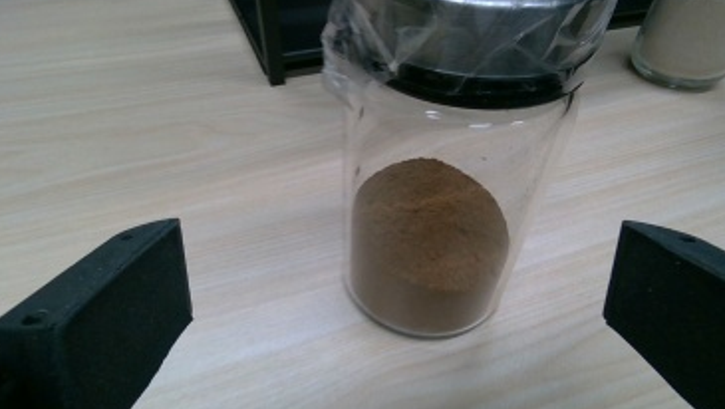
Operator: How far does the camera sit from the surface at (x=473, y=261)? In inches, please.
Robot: 6.3 in.
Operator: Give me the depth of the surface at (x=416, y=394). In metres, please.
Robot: 0.172 m.
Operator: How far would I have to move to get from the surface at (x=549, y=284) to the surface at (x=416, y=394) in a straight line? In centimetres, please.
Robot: 8.9 cm.
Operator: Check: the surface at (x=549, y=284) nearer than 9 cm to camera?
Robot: No.
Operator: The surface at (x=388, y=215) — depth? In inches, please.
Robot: 6.1 in.
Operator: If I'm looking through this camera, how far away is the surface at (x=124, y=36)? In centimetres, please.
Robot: 39.2 cm.
